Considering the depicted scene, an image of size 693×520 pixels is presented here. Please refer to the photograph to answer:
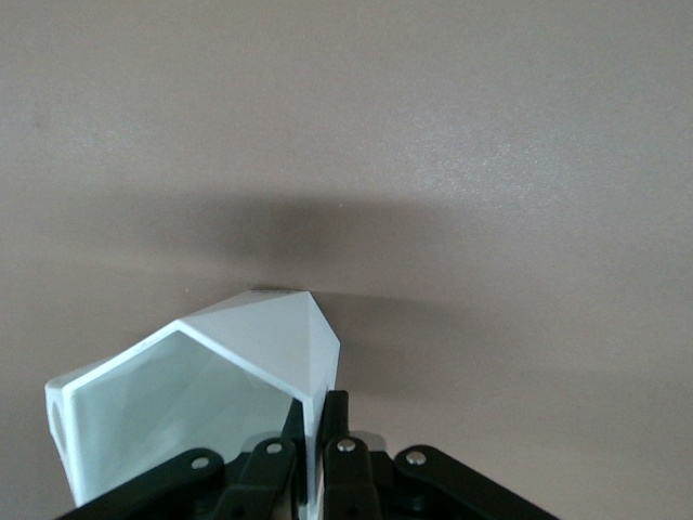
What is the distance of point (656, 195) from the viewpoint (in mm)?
190

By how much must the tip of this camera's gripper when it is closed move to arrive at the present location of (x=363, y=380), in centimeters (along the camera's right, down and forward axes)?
(1.8, 0.3, 5.7)

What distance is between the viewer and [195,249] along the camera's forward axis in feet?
0.724

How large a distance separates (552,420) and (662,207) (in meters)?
0.115

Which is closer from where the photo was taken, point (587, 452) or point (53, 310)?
point (587, 452)

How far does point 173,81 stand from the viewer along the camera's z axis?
208 millimetres

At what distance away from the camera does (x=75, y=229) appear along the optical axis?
22.7cm

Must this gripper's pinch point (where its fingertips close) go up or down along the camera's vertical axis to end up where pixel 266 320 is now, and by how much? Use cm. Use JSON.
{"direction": "up", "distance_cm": 3.7}

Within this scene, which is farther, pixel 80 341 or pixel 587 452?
pixel 80 341

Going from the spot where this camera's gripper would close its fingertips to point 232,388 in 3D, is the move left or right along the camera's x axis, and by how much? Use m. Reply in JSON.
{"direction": "left", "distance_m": 0.043}

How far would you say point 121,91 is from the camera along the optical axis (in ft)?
0.697

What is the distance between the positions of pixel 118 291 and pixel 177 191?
67 millimetres

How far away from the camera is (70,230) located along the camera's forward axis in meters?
0.228

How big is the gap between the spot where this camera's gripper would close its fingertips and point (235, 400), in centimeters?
4.8

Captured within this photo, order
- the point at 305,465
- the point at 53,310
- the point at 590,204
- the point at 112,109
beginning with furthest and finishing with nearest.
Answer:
the point at 53,310 > the point at 112,109 > the point at 590,204 > the point at 305,465

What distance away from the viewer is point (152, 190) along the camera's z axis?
0.717 feet

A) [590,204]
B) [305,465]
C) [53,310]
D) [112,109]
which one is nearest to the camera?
[305,465]

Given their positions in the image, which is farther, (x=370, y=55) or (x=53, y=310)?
(x=53, y=310)

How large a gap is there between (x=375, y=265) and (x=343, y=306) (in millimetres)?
27

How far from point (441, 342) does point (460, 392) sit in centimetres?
2.9

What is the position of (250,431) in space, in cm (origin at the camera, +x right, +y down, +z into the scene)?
(-4.3, 7.4, 18.2)

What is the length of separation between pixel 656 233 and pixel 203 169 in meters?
0.221

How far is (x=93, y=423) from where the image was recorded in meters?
0.143

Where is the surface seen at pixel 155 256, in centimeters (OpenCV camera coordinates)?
(-10.4, -0.3, 22.4)

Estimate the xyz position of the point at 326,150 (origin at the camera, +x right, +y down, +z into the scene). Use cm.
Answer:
(-1.1, -5.4, 20.5)

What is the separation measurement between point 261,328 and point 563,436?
0.166 m

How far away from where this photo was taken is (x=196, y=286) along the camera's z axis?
0.734ft
